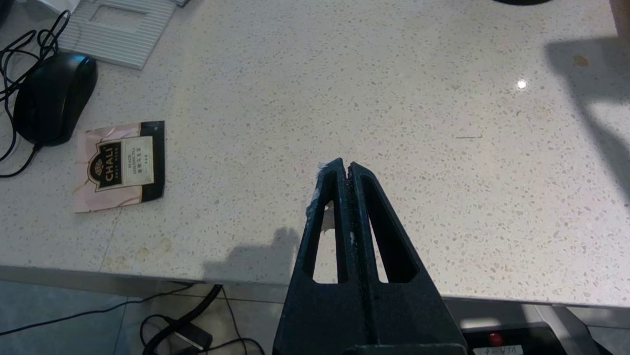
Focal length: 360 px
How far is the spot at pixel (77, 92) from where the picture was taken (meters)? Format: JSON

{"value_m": 0.409}

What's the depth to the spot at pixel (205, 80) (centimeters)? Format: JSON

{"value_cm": 41.5}

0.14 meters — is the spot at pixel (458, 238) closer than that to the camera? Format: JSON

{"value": false}

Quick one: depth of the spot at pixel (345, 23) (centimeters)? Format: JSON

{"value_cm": 43.0}

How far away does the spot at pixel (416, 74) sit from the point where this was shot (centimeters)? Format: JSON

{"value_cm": 39.5}

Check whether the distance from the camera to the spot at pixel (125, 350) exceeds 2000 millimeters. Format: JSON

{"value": false}

